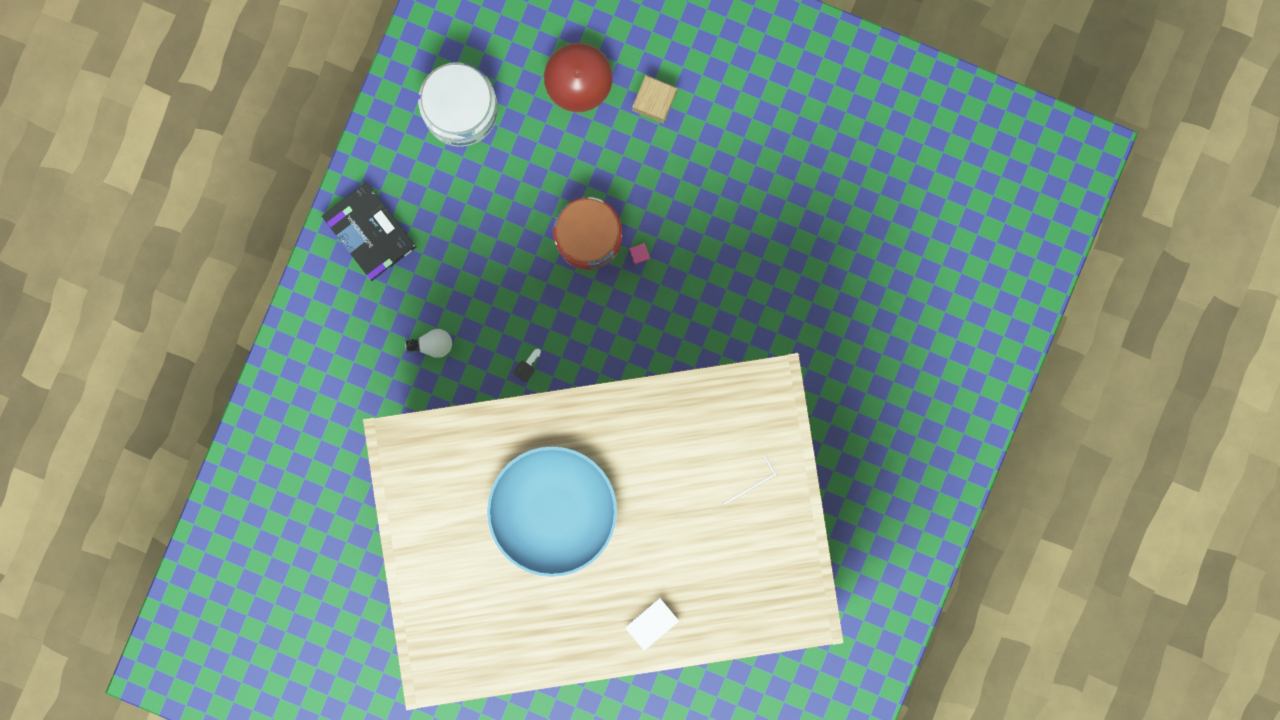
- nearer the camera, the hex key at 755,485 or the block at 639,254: hex key
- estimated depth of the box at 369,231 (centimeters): 387
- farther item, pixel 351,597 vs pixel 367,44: pixel 367,44
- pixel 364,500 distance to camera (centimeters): 388
